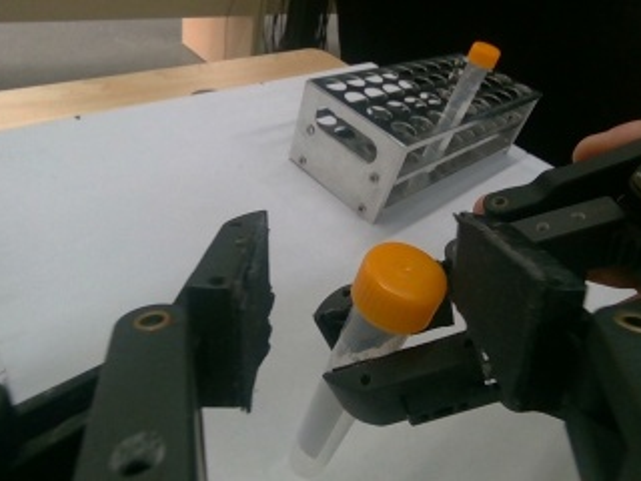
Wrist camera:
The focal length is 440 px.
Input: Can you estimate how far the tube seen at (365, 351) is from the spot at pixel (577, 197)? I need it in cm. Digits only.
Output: 8.6
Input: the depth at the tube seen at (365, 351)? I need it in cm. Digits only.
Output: 11.6
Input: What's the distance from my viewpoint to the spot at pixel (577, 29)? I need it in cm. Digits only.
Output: 90.3
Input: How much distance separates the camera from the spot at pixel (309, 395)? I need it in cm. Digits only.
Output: 23.0
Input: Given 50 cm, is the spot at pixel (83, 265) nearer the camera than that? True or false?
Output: true
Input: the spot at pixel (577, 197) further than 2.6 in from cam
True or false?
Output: true
